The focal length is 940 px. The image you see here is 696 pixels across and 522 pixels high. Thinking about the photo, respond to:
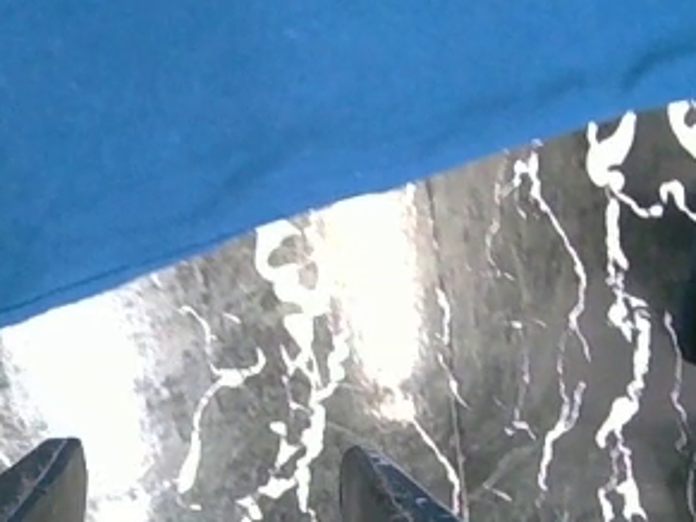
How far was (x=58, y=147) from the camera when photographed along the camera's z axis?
0.814 feet

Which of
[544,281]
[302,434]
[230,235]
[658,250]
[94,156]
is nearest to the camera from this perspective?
[94,156]

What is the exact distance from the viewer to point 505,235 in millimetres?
333

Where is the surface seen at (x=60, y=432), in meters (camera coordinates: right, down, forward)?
(-0.084, 0.050, 0.264)

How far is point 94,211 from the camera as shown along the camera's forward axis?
0.256 meters

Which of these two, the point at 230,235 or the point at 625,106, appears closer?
the point at 230,235

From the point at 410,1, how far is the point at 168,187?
94mm

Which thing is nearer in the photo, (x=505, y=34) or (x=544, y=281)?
(x=505, y=34)

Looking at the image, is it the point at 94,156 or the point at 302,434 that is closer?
the point at 94,156

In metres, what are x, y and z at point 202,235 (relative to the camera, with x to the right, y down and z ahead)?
(-0.043, -0.007, 0.273)

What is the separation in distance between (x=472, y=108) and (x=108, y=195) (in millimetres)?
123

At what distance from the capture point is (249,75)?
272mm

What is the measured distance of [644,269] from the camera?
1.209 ft

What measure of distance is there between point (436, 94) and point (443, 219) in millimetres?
41

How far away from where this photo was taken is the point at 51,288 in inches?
9.96

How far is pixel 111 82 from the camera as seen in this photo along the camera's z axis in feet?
0.829

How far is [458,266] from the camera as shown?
1.066 feet

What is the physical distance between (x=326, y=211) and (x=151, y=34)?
0.252 ft

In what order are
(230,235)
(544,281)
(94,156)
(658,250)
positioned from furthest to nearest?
1. (658,250)
2. (544,281)
3. (230,235)
4. (94,156)

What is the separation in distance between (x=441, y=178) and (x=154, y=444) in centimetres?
12.7

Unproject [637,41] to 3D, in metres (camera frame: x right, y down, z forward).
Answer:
(0.098, -0.074, 0.343)

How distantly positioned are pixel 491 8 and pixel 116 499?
7.61 inches

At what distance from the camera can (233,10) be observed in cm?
26.7
